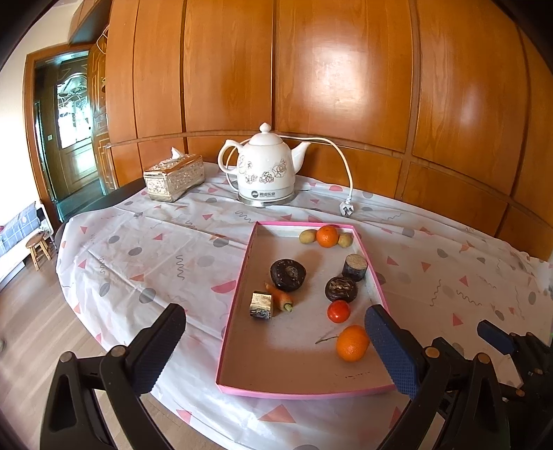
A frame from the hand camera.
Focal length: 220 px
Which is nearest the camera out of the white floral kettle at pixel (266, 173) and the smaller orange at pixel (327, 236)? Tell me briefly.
Closer: the smaller orange

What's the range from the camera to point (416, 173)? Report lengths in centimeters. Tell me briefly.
About 47.9 centimetres.

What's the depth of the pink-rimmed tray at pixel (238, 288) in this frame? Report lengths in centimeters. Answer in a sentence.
That's 26.2 centimetres.

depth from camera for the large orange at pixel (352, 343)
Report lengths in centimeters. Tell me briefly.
18.2 centimetres or so.

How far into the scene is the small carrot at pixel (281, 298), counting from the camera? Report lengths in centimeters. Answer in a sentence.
Its depth is about 25.2 centimetres.

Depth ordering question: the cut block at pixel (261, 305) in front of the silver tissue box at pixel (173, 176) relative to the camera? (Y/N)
Y

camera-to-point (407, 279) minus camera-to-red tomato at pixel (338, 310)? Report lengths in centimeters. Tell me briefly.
Just about 7.8 centimetres.

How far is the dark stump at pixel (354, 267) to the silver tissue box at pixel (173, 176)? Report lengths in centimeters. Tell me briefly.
Looks like 51.5 centimetres.

